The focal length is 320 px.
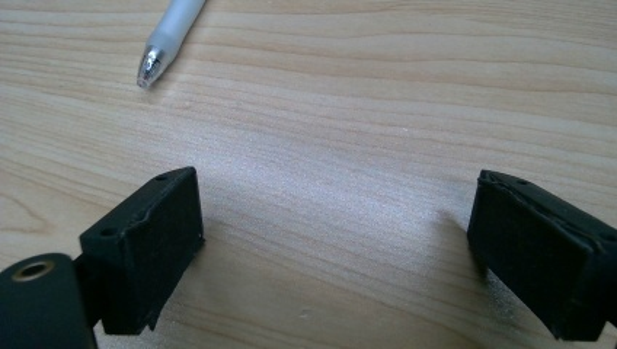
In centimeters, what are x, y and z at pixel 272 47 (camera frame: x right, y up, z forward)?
(-1.5, 5.5, 13.6)

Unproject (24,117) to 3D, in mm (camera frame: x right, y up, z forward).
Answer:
(-109, 22, 120)

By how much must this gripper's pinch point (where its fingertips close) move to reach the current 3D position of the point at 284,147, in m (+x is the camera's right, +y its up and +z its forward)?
(-0.017, 0.016, 0.002)

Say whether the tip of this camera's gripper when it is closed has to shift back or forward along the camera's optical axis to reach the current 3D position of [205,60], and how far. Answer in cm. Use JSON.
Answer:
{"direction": "forward", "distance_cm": 2.1}

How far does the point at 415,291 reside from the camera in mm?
93

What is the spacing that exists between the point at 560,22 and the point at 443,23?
0.054 m

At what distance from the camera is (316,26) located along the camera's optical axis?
0.466ft

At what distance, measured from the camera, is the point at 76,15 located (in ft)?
0.477

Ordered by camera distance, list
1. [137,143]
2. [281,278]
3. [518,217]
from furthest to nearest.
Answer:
[137,143]
[281,278]
[518,217]

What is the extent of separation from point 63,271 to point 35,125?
3.75 inches

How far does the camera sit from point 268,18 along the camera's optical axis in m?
0.145

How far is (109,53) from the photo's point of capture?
135 mm

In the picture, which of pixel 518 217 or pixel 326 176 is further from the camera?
pixel 326 176

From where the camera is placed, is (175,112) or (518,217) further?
(175,112)

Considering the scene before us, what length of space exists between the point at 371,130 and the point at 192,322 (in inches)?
3.38

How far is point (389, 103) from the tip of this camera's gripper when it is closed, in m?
0.042

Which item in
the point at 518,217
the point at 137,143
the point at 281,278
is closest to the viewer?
the point at 518,217

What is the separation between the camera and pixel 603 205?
0.343 ft

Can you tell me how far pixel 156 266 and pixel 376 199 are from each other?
0.068 metres

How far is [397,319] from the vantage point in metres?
0.089

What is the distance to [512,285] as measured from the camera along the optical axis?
0.074m

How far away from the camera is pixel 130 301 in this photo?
0.061m

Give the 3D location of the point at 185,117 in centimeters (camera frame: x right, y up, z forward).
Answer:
(-4.6, 2.2, 12.0)

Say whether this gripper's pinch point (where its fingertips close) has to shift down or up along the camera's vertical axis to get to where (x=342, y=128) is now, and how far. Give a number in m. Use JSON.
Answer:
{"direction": "up", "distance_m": 0.023}

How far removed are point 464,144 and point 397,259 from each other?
0.166ft
